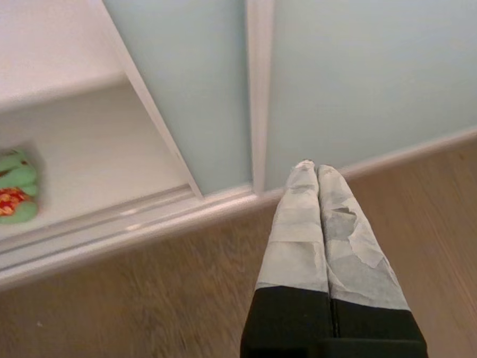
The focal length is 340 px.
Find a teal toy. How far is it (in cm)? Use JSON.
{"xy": [3, 174], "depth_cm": 83.0}
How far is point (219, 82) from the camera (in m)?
0.52
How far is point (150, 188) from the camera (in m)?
0.93
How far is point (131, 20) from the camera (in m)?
0.37
